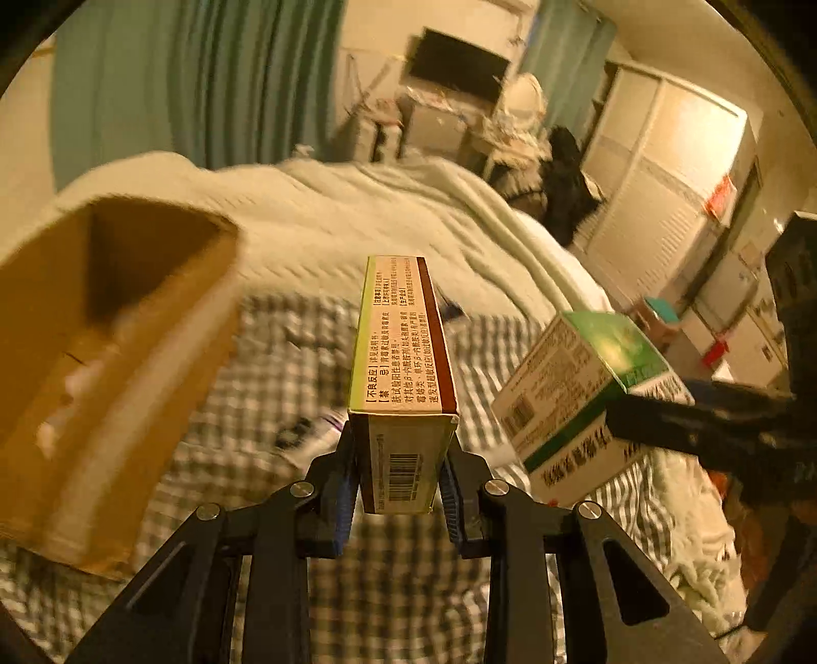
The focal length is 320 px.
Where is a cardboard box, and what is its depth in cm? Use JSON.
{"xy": [404, 418], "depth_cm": 8.0}
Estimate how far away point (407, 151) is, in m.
1.721
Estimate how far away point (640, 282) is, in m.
1.807
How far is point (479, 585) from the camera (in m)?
0.201
